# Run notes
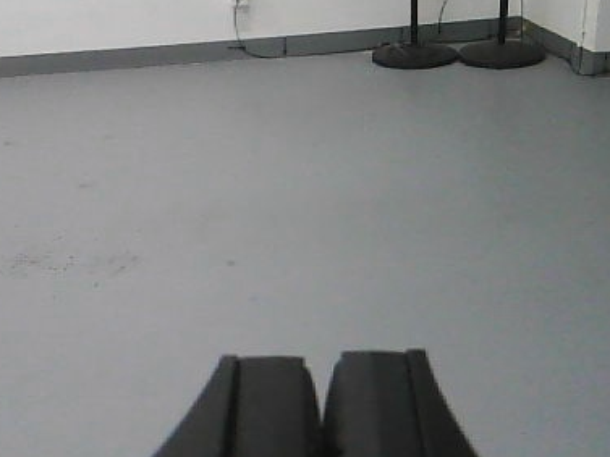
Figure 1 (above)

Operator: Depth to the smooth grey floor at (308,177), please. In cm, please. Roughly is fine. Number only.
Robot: 254
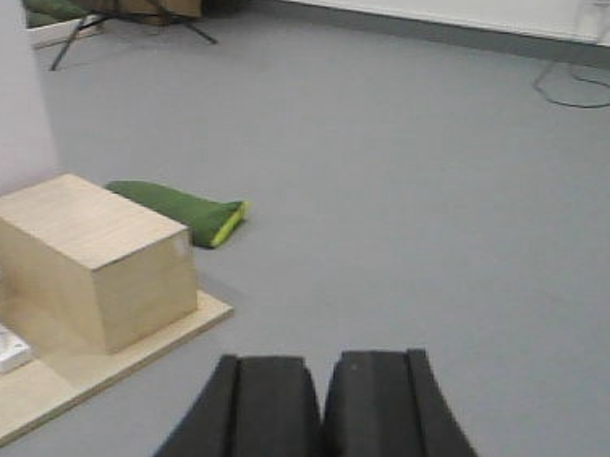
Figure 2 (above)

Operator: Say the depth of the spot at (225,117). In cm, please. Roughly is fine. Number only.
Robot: 309
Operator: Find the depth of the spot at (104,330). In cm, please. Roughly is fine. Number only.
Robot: 166
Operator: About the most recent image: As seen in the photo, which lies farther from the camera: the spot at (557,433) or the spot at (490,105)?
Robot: spot at (490,105)
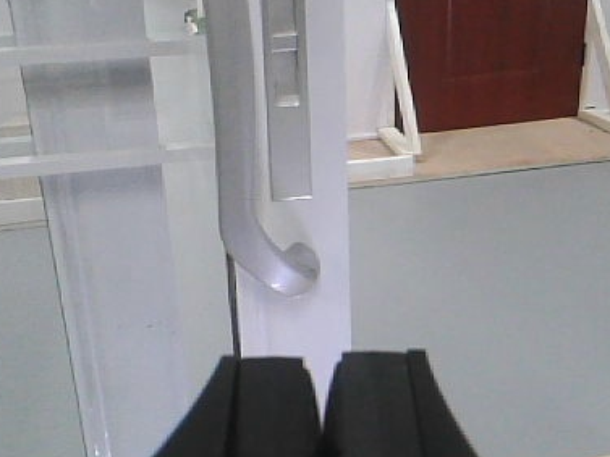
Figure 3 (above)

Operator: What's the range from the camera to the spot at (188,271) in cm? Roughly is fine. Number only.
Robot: 54
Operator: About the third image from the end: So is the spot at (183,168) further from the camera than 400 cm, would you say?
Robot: no
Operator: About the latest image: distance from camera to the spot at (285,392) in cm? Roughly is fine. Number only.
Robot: 10
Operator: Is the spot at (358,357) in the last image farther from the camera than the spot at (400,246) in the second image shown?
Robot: no
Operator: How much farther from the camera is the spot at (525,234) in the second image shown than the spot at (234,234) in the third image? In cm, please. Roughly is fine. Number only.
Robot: 163
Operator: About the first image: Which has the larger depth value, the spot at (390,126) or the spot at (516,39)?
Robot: spot at (516,39)
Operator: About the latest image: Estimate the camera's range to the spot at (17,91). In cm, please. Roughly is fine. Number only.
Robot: 49
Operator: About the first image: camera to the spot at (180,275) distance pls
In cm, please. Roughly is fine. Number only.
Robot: 202
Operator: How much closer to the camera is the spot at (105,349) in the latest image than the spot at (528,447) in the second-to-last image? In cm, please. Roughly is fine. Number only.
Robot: 86
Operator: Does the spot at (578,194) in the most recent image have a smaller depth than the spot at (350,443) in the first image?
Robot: no
